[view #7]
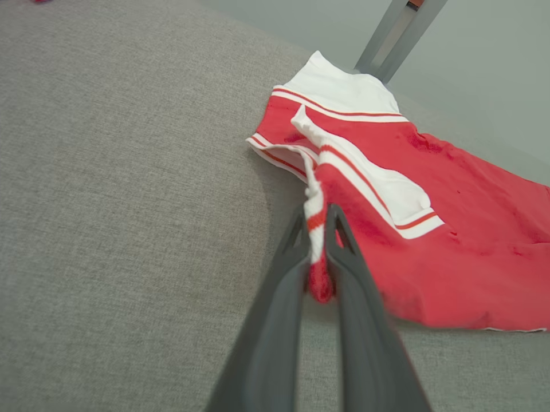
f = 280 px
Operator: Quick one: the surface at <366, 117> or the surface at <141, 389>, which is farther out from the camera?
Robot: surface at <366, 117>
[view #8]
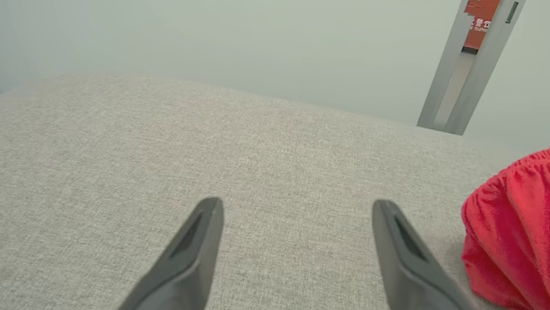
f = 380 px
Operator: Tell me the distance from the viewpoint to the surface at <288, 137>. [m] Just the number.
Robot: 0.369
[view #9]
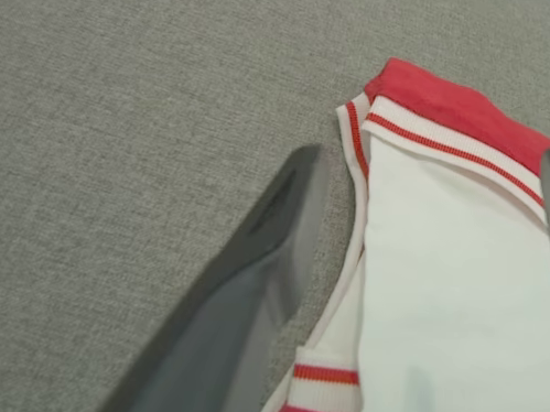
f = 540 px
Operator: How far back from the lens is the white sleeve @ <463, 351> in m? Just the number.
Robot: 0.171
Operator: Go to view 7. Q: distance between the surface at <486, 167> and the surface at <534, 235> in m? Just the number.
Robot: 0.099
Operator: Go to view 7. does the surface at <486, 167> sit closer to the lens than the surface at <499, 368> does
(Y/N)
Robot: N
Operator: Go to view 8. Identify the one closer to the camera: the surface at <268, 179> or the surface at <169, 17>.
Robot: surface at <268, 179>
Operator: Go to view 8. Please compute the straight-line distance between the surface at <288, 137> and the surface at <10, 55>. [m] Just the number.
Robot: 0.765
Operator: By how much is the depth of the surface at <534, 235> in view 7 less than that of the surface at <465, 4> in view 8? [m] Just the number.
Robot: 0.362
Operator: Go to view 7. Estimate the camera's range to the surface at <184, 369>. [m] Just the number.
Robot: 0.147
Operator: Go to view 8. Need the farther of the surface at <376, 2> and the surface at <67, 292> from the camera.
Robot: surface at <376, 2>
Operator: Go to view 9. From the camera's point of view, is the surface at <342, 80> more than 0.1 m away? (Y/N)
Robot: Y
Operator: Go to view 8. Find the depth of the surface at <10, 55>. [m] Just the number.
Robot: 0.821
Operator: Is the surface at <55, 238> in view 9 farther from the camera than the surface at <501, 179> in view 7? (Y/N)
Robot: N
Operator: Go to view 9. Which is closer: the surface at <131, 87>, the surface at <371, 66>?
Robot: surface at <131, 87>
